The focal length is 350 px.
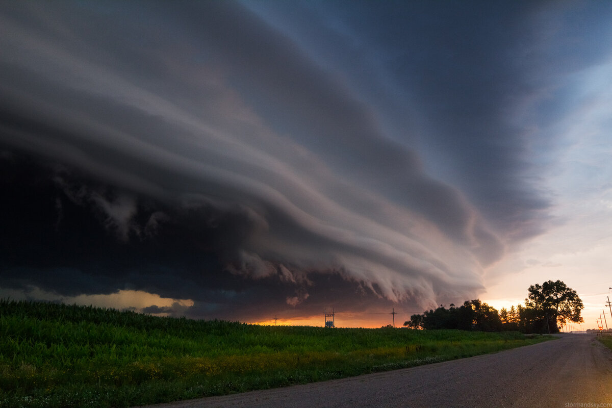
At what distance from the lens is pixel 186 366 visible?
18.9 meters

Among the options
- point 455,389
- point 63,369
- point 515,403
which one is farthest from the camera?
point 63,369

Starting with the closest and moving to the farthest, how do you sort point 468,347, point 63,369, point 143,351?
1. point 63,369
2. point 143,351
3. point 468,347

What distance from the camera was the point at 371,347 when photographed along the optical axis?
1515 inches

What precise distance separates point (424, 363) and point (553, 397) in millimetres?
15478

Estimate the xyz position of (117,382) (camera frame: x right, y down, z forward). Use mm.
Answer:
(-8566, 8126, 15914)

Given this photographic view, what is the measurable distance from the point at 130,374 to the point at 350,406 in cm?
1132

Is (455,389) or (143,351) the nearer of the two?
(455,389)

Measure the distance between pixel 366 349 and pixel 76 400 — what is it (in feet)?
86.2

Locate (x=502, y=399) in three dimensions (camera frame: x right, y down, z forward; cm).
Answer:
(670, 668, 1195)

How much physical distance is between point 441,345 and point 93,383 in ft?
117

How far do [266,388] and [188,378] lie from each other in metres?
4.21

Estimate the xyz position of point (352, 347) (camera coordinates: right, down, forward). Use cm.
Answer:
(495, 1522, 3712)

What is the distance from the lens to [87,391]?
1305 centimetres

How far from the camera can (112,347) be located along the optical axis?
907 inches

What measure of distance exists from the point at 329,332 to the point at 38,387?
37.5m

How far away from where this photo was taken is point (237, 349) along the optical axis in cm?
2791

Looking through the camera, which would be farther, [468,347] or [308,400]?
[468,347]

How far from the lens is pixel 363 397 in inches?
497

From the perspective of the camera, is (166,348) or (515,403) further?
(166,348)

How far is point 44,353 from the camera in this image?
20609mm

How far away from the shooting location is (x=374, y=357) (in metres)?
28.0

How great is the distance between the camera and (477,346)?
43.0 m
